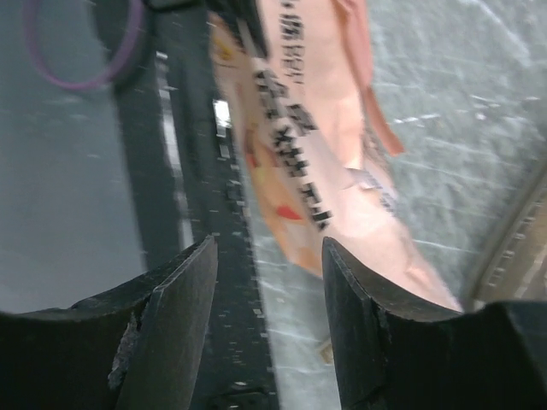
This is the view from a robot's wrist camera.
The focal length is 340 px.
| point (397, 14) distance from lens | 344 millimeters |
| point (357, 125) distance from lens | 236 millimeters |
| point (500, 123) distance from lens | 343 millimeters |
